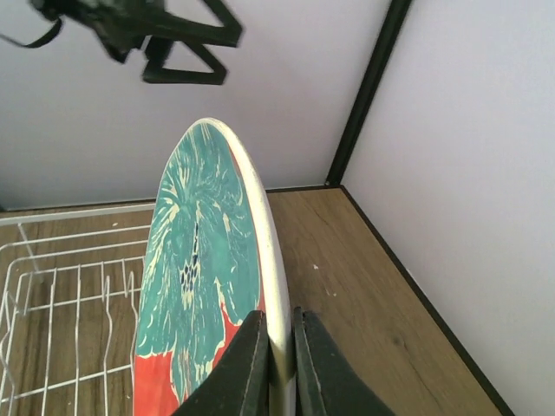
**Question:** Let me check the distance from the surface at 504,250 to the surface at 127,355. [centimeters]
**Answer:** 54.7 centimeters

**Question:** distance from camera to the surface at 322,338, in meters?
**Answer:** 0.074 meters

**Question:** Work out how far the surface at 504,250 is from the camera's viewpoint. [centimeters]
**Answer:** 49.2 centimeters

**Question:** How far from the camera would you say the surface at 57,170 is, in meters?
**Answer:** 0.620 meters

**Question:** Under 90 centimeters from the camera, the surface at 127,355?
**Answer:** yes

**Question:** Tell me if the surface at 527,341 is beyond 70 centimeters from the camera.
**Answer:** no

